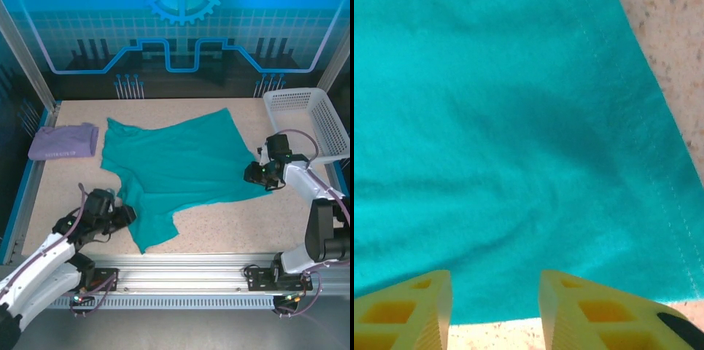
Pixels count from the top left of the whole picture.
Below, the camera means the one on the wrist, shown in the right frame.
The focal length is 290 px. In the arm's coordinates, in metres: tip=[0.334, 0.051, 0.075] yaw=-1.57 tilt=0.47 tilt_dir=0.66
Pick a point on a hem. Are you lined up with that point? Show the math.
Hem: pixel (637, 91)
Going straight down, the gripper lands at: (529, 232)
Error right in the picture ≈ 0.050 m
Error up in the picture ≈ 0.070 m
Picture right, in the arm's axes = (cos(yaw), sin(yaw)) = (cos(-1.57), sin(-1.57)) = (0.001, -1.000)
Picture up, in the arm's axes = (-sin(yaw), cos(yaw)) = (1.000, 0.001)
Move = error right × picture right + error up × picture up = 0.050 × (0.001, -1.000) + 0.070 × (1.000, 0.001) = (0.070, -0.050) m
Goal = tip + move = (0.334, 0.051) + (0.070, -0.050) = (0.404, 0.001) m
Length of the move = √(0.070² + (-0.050)²) = 0.086 m
Lined up (within 0.02 m)? 0.086 ≥ 0.02, so no
